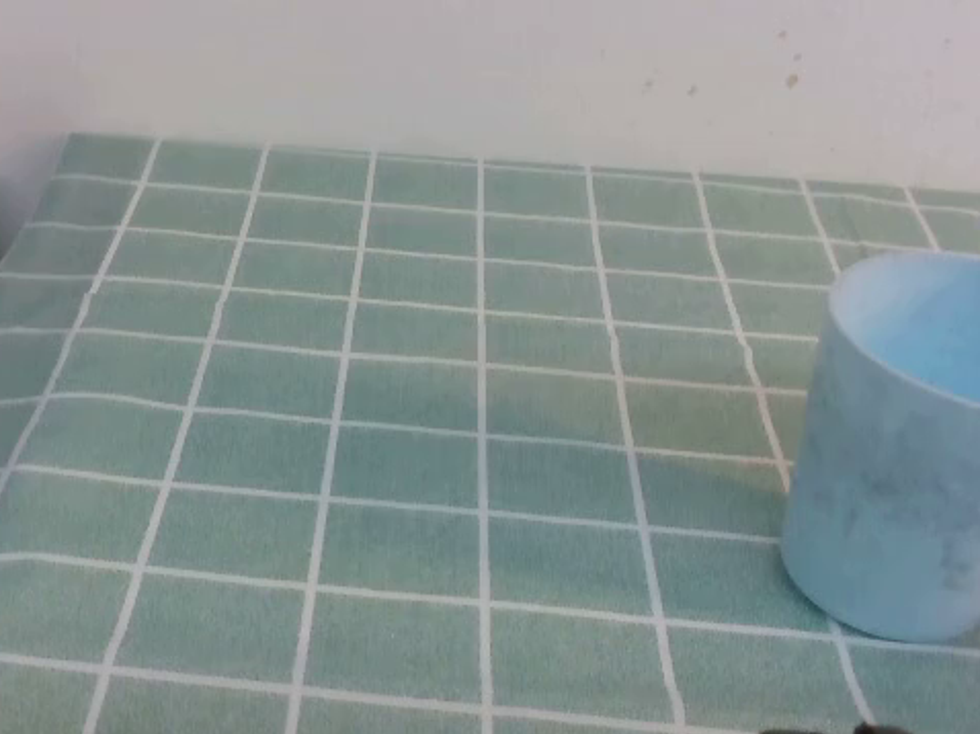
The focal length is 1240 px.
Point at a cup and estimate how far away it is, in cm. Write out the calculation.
Pixel: (903, 511)
Opposite edges: (900, 255), (900, 638)
Size in the image = 638 − 255 = 383 px
Physical size ≈ 10.5 cm
Distance from the camera = focal length × physical size ÷ size in the image = 1240 × 10.5 ÷ 383 = 34.0 cm
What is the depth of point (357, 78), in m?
0.561
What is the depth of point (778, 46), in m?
0.547
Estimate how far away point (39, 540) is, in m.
0.358
